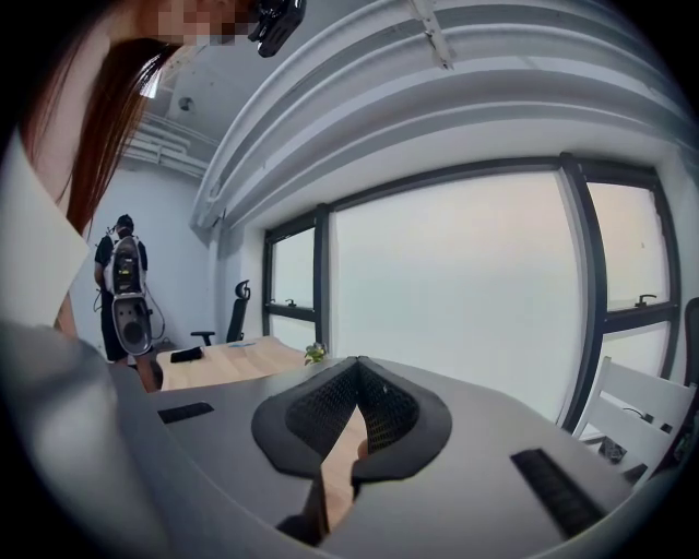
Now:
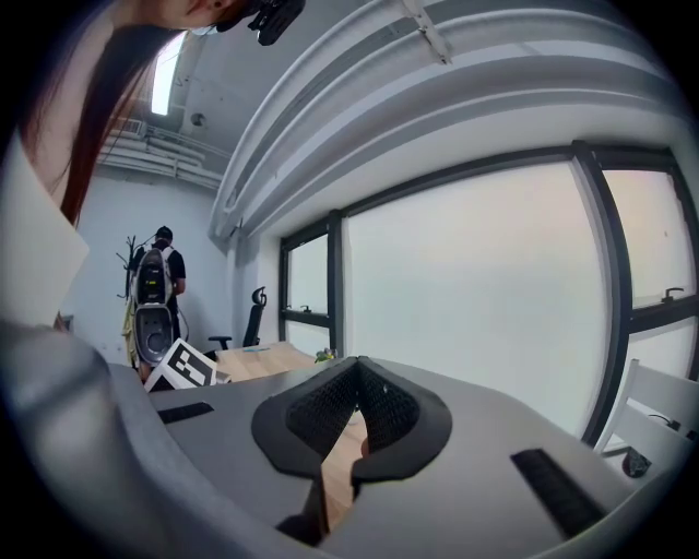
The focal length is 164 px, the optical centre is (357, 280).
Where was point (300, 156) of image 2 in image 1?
[291, 147]
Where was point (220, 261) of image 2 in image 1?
[201, 252]
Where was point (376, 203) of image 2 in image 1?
[365, 199]
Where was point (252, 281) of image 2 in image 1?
[235, 273]
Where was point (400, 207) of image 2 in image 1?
[389, 205]
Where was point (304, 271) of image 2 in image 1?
[289, 264]
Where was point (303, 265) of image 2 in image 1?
[288, 259]
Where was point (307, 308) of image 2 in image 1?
[292, 302]
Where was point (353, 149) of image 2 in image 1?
[345, 143]
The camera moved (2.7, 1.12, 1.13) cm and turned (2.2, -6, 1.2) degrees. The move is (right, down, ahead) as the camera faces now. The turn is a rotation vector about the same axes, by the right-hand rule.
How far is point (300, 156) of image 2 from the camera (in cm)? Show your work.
In image 1: (291, 147)
Lens distortion: too large to triangulate
Depth by eye ≈ 94.7 cm
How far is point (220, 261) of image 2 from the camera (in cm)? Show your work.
In image 1: (201, 252)
Lens distortion: too large to triangulate
Depth by eye ≈ 198.5 cm
